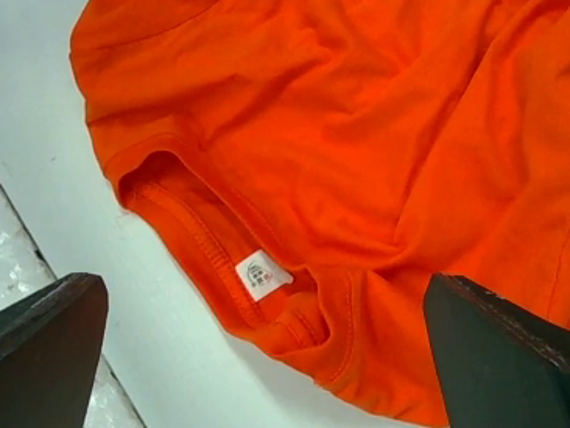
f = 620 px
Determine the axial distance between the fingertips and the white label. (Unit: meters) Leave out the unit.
0.131
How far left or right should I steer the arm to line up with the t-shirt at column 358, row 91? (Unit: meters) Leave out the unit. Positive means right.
0.057
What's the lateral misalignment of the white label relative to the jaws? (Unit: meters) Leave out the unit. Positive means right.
-0.003
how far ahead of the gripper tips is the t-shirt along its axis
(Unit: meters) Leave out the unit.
0.214
